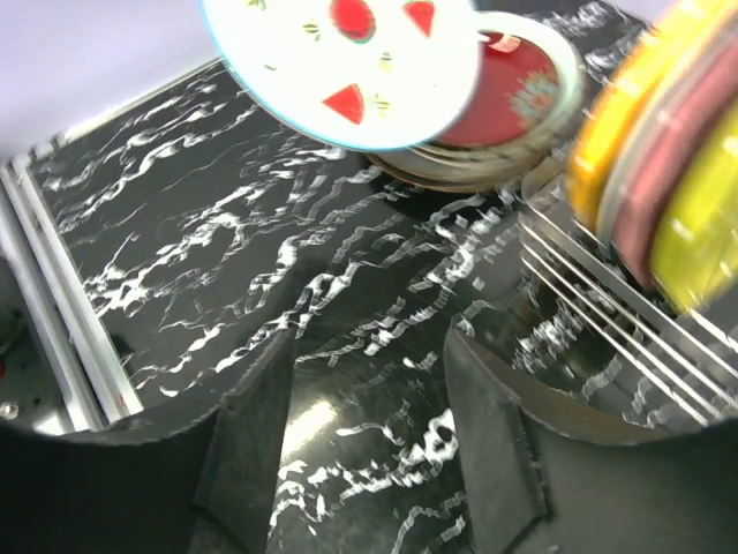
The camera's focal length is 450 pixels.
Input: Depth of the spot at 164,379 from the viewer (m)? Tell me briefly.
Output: The range from the camera to the spot at 164,379 is 0.385 meters.
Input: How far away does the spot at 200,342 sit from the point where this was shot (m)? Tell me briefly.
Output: Relative to the camera, the spot at 200,342 sits at a depth of 0.399 meters.
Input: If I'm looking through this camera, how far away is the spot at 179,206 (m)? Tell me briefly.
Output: The spot at 179,206 appears at a camera distance of 0.477 meters.
